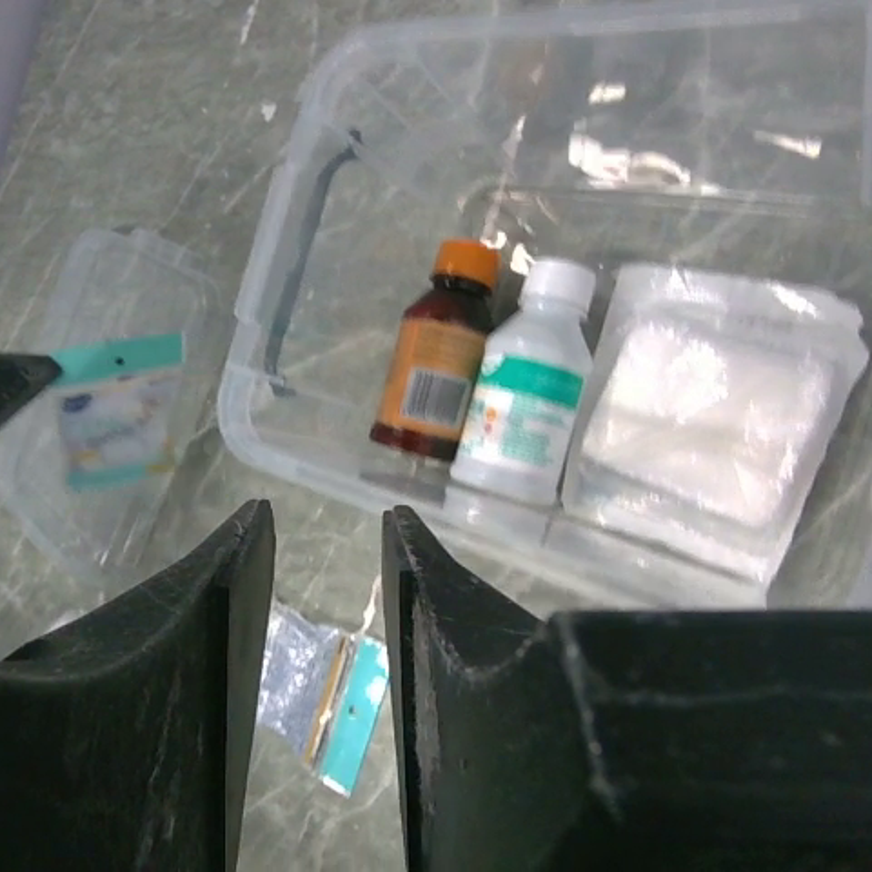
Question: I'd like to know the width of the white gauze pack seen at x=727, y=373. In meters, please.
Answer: 0.089 meters

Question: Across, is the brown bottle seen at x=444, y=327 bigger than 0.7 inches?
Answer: yes

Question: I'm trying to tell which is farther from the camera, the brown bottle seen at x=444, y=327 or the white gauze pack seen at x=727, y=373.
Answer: the brown bottle

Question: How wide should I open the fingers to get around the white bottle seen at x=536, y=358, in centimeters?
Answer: 4.2 centimeters

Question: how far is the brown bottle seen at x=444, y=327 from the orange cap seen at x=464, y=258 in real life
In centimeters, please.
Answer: 3.4 centimeters

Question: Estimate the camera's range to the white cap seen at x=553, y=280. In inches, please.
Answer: 11.5 inches

